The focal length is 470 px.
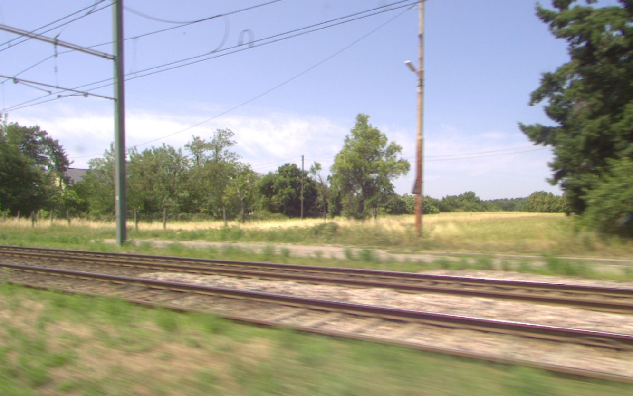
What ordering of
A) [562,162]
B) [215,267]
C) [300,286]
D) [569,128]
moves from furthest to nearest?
[569,128] → [562,162] → [215,267] → [300,286]

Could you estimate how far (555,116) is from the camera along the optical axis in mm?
22577

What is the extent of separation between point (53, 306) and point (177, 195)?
68258mm

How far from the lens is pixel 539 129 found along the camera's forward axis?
23367mm

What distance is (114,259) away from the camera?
14784 millimetres

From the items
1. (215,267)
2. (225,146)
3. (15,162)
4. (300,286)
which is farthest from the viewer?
(225,146)

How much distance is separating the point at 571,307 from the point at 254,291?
18.4ft

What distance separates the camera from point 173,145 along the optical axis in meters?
78.5

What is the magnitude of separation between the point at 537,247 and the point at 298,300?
1243 cm

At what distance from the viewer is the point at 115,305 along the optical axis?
18.5 ft

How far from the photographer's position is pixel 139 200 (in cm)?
6295

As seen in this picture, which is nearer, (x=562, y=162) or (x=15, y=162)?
(x=562, y=162)

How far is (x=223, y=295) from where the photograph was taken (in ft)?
28.5

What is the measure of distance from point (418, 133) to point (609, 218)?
28.3 feet

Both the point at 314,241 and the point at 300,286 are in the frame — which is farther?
the point at 314,241

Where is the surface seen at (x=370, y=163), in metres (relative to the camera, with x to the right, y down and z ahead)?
(5.45, -3.30, 46.11)

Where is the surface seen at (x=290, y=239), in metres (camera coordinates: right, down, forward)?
(-1.25, 2.03, 23.57)

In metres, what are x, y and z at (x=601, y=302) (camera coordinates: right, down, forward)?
(4.88, 1.72, 7.44)

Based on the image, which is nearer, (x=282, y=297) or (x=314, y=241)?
(x=282, y=297)

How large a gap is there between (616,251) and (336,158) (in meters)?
32.5

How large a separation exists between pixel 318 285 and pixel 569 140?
55.3 ft

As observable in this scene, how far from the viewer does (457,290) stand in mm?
8955

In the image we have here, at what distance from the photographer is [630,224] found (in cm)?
1534
